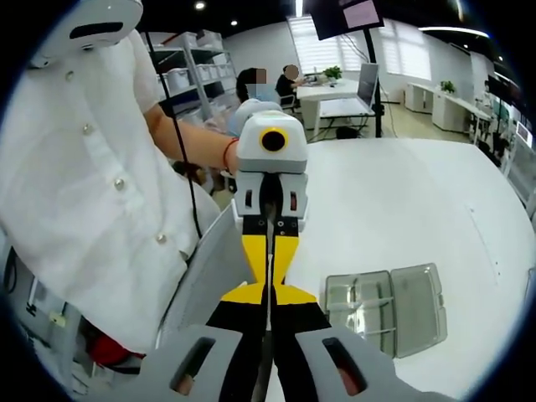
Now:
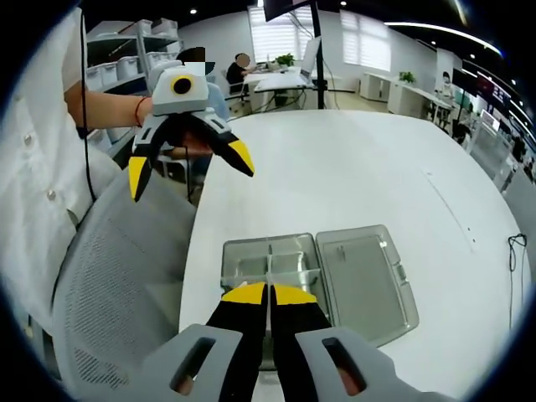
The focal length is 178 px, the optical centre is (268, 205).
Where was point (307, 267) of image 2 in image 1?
[380, 296]
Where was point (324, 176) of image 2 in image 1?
[392, 215]
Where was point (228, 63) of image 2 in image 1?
[277, 75]
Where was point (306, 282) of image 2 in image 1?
[376, 305]
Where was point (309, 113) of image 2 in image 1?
[372, 143]
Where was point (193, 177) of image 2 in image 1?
hidden
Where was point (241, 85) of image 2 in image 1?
[292, 98]
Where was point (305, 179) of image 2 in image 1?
[377, 218]
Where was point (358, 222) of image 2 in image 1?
[416, 258]
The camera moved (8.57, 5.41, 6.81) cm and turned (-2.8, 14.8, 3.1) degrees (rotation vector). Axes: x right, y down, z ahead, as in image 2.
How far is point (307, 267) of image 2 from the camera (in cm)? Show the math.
Match in image 1: (380, 296)
Lens distortion: too large to triangulate
Depth by eye ≈ 22.8 cm
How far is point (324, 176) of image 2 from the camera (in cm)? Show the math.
Match in image 1: (392, 215)
Lens distortion: too large to triangulate
Depth by eye ≈ 35.9 cm
